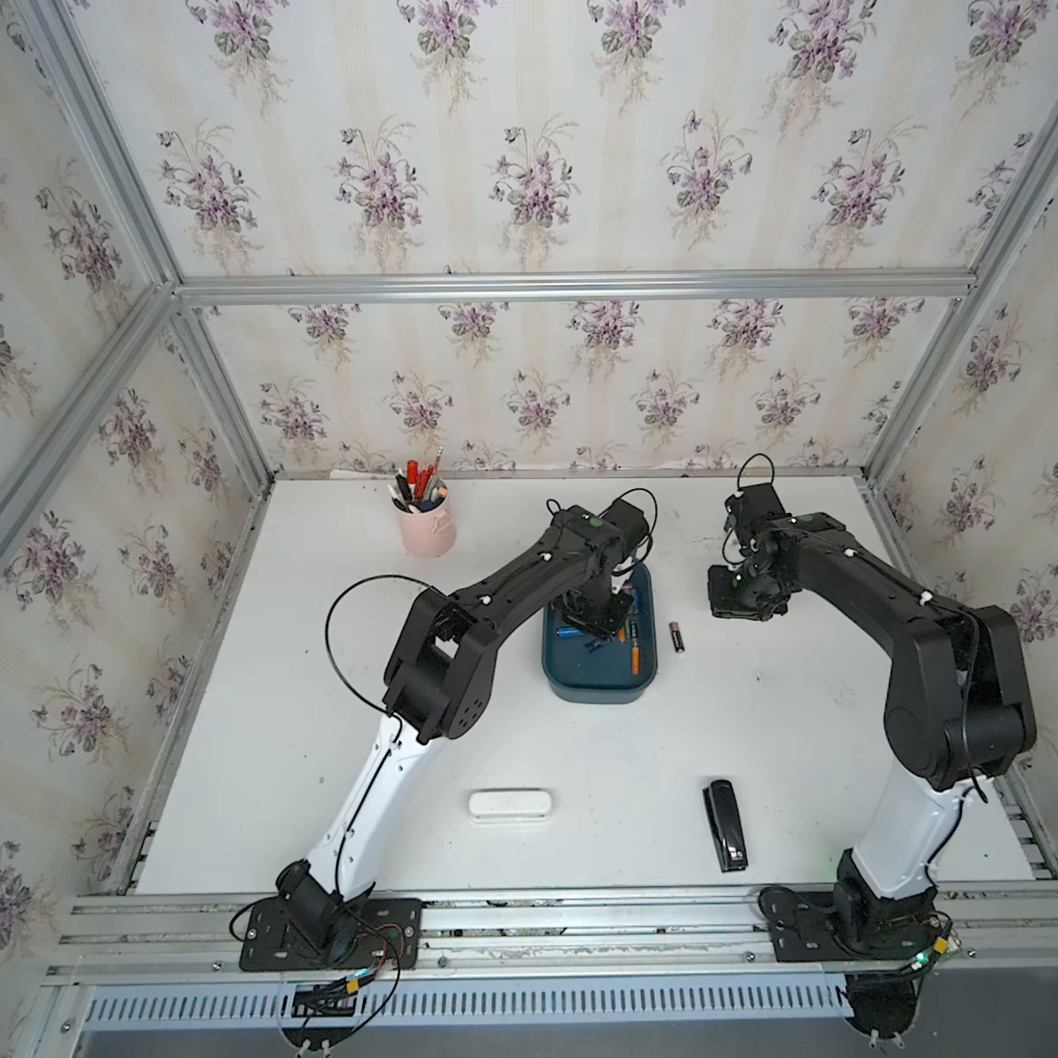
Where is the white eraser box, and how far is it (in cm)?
(499, 804), 80.9 cm
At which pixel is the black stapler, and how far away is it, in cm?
(724, 815), 80.7 cm
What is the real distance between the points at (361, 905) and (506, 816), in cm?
20.3
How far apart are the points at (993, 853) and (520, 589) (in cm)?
69.8
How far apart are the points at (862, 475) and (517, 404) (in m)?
0.69
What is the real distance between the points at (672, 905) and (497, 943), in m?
0.21
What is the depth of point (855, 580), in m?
0.60
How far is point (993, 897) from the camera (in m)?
0.78
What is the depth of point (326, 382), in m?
1.10
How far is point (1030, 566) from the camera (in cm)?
92.0
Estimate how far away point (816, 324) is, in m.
1.05
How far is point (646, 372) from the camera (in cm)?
112.0
